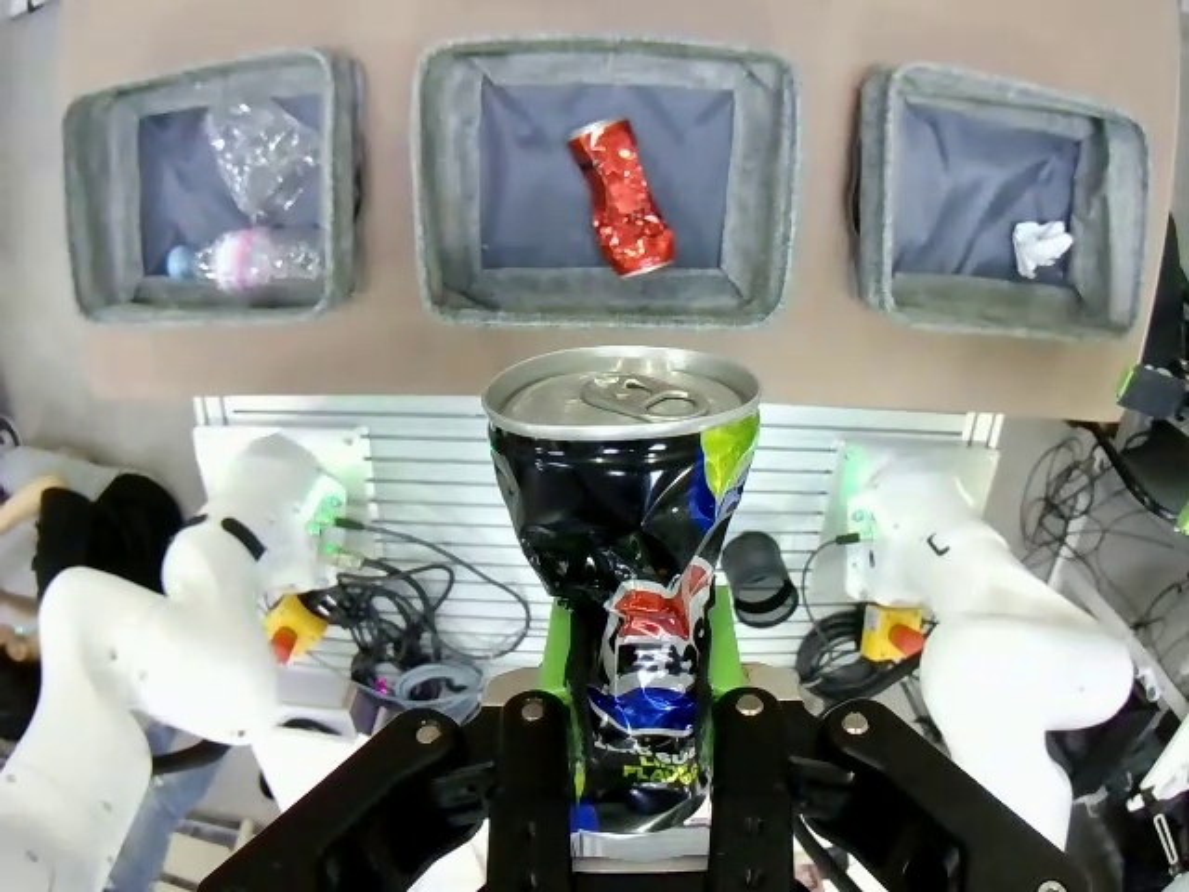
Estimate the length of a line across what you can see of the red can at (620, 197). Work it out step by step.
Actual span ~ 4.5 cm
Edge pixels: (593, 208), (647, 187)
Span in the image = sqrt((647 - 593)**2 + (208 - 187)**2) = 58 px
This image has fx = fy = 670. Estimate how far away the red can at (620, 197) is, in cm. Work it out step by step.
Distance = focal length * actual span / span in the image = 670 * 4.5 / 58 = 52.0 cm
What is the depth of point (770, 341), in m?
0.60
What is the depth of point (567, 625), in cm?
12.8
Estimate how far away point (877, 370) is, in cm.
60.9
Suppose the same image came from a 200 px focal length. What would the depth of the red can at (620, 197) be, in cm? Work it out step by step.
Distance = focal length * actual span / span in the image = 200 * 4.5 / 58 = 15.5 cm
